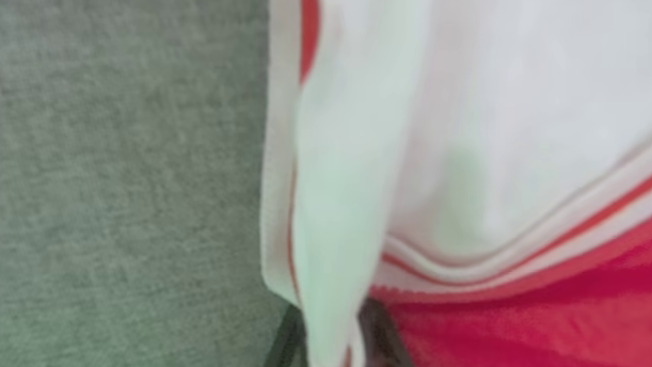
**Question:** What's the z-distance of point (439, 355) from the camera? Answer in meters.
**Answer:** 0.097 m

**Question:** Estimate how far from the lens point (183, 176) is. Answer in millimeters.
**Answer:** 88 mm

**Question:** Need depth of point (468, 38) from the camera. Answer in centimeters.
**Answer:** 8.5 cm

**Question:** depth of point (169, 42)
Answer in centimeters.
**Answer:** 8.4 cm

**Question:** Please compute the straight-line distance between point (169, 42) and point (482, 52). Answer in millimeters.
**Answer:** 49 mm

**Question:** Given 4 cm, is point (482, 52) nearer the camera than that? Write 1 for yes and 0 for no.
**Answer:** 0

